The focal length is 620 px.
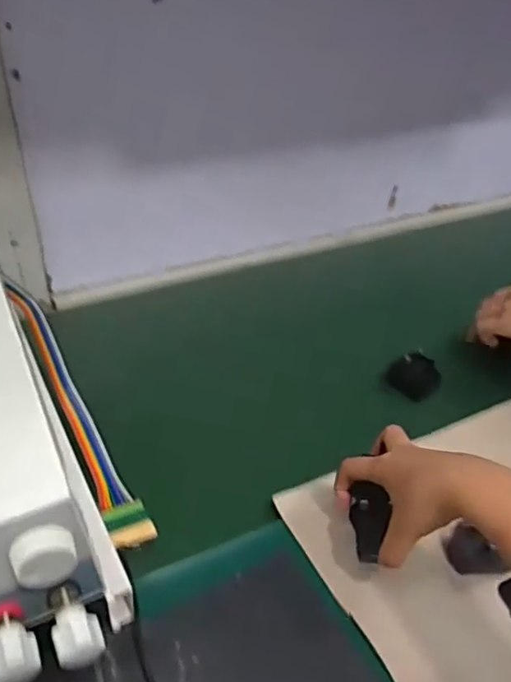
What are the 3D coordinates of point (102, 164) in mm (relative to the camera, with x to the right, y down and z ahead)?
(-177, -199, 742)

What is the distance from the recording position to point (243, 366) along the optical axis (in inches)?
32.65

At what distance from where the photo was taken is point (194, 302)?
32.57 inches

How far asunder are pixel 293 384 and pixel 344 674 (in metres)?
0.445

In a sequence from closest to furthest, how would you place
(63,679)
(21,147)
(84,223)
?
1. (63,679)
2. (21,147)
3. (84,223)

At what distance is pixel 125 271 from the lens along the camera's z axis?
2.738 feet

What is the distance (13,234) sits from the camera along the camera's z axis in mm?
709

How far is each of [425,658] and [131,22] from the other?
0.648 m

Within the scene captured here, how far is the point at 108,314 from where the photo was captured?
0.809m

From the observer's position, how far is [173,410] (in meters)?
0.826

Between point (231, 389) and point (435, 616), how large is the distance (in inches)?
17.08

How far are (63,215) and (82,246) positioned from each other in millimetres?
49

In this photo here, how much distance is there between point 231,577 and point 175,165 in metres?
0.527

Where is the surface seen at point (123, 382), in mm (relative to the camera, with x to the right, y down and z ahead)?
(-174, 59, 818)

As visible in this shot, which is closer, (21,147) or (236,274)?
(21,147)

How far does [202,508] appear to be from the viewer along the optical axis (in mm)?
803

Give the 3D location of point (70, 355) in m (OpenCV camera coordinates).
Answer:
(-0.236, 0.022, 0.792)

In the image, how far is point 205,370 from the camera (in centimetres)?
83.1

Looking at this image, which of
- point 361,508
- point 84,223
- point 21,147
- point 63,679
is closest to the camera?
point 63,679

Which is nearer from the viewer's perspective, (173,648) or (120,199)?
(173,648)

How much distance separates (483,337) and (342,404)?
0.650ft

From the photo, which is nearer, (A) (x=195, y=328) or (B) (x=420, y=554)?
(B) (x=420, y=554)

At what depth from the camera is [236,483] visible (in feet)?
2.654
